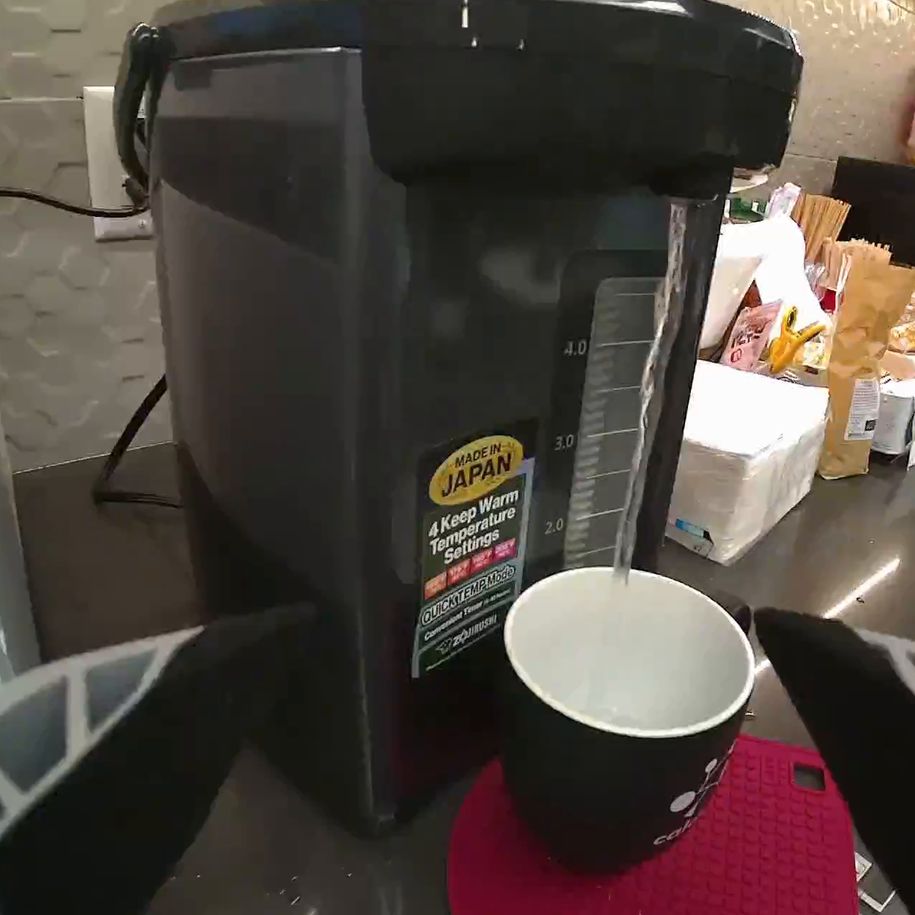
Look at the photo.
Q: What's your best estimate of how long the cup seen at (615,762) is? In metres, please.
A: 0.119
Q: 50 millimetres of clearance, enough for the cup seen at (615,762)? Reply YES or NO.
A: NO
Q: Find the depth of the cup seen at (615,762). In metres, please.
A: 0.227
